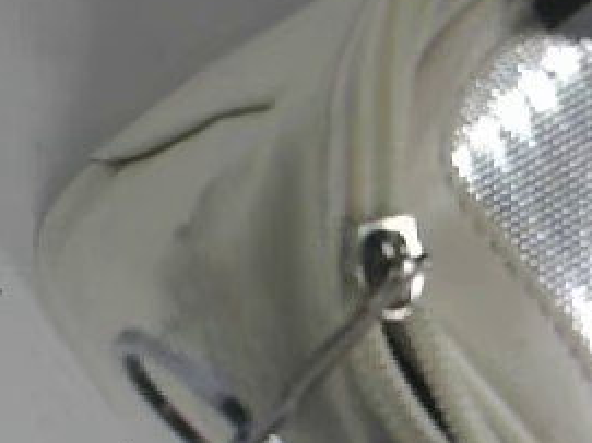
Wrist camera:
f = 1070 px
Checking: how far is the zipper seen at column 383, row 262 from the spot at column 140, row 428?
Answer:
144mm
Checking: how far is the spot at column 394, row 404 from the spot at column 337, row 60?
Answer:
42mm
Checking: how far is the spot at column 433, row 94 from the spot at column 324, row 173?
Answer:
16mm
